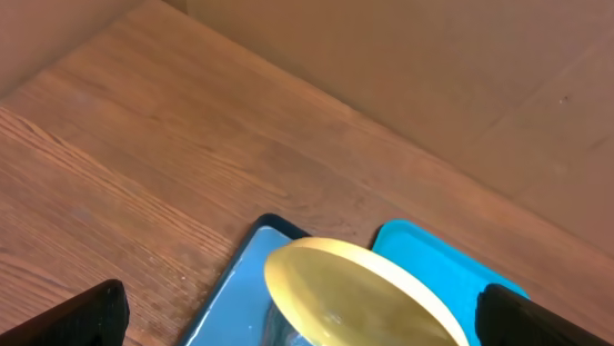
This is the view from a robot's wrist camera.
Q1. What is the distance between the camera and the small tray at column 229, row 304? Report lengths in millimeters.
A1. The small tray at column 229, row 304 sits about 499 mm away.

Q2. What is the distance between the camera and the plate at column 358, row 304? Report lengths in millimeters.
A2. The plate at column 358, row 304 sits about 304 mm away.

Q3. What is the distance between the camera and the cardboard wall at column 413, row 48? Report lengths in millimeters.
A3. The cardboard wall at column 413, row 48 sits about 613 mm away.

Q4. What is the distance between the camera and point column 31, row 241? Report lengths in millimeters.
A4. Point column 31, row 241 sits about 475 mm away.

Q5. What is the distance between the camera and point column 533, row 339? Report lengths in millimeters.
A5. Point column 533, row 339 sits about 74 mm away.

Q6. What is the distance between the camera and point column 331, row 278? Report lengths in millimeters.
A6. Point column 331, row 278 sits about 298 mm away.

